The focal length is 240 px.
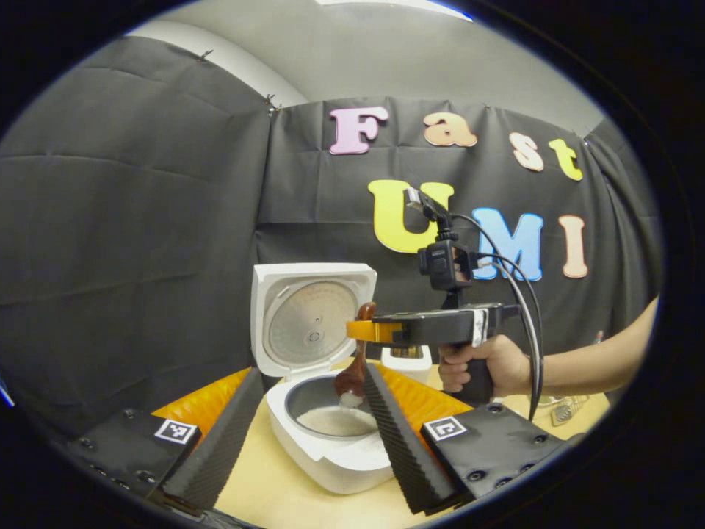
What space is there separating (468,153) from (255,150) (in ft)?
3.386

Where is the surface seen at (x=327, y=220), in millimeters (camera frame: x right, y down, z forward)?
(-104, -218, 1008)

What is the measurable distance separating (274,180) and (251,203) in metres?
0.186

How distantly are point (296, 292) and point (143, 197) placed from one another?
0.651 meters

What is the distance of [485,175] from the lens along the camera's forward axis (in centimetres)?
85.7

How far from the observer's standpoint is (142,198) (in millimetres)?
499

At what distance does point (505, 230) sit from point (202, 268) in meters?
1.248

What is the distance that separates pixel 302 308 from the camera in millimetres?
418

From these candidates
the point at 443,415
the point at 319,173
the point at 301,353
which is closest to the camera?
the point at 443,415

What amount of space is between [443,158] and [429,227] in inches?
15.14

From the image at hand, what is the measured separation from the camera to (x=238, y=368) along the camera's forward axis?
0.905 metres

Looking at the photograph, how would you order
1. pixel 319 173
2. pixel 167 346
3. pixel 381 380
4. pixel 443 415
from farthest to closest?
pixel 319 173
pixel 167 346
pixel 381 380
pixel 443 415

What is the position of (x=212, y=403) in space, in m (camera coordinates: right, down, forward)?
(-0.065, 0.080, 0.081)

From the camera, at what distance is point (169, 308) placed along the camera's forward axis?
2.030 ft

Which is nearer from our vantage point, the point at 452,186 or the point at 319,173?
the point at 452,186

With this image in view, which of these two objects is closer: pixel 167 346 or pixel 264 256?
pixel 167 346

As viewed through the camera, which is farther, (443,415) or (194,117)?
(194,117)

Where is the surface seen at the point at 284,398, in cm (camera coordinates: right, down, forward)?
(-11.2, 28.0, 35.0)

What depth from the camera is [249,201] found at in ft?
3.203

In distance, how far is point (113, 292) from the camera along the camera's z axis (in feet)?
1.372

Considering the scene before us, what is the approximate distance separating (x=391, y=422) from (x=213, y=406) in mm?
86

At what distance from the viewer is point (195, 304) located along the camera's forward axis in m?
0.728

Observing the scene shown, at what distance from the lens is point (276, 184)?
1048 mm
